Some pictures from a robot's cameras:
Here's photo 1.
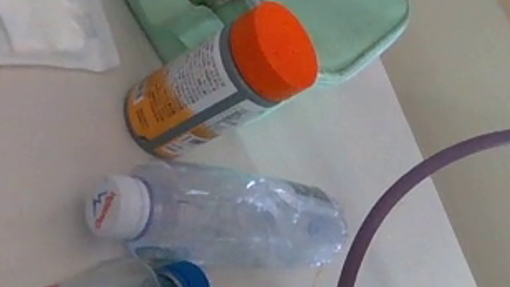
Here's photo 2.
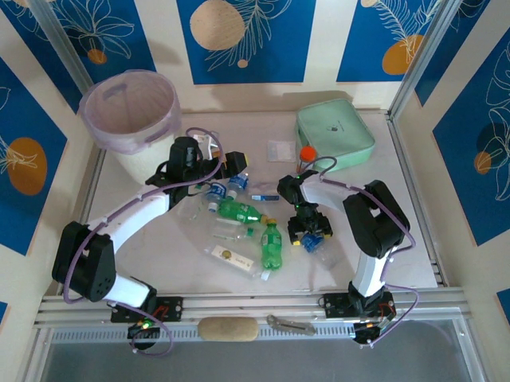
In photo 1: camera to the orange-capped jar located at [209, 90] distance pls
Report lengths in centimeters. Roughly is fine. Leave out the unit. 35
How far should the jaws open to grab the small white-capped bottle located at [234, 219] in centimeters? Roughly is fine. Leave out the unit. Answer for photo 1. 5
